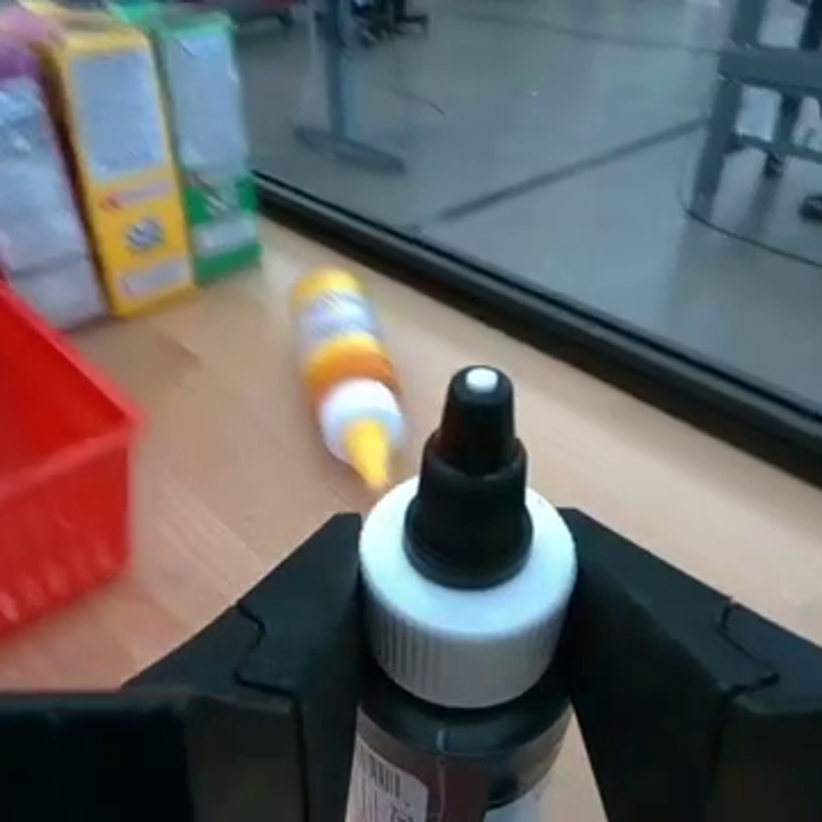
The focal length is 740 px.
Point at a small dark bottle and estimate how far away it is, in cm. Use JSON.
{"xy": [471, 569], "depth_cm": 8.2}
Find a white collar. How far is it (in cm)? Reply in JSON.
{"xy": [450, 645], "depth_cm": 8.1}
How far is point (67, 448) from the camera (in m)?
0.256
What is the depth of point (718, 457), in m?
0.267
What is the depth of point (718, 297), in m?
2.093
